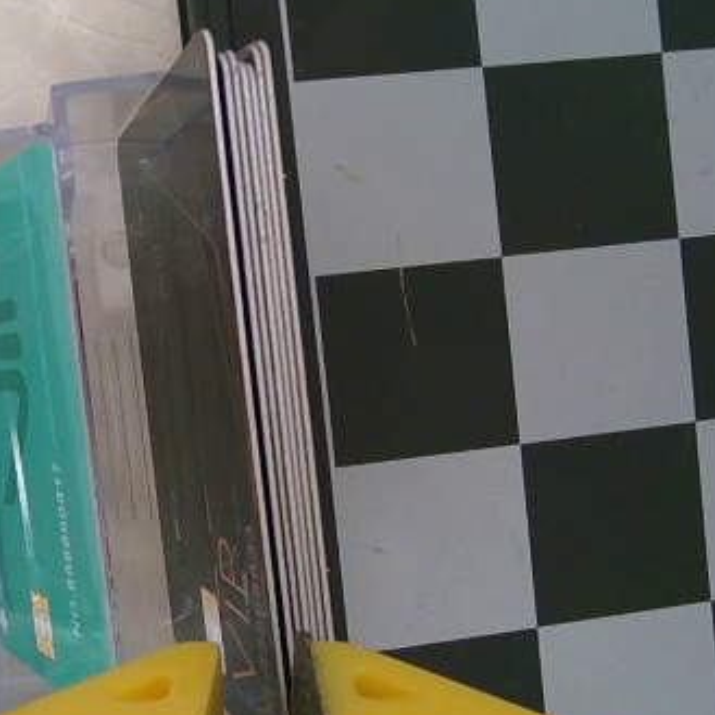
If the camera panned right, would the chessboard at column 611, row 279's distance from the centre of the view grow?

no

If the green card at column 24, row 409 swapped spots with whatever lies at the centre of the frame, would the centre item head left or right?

left

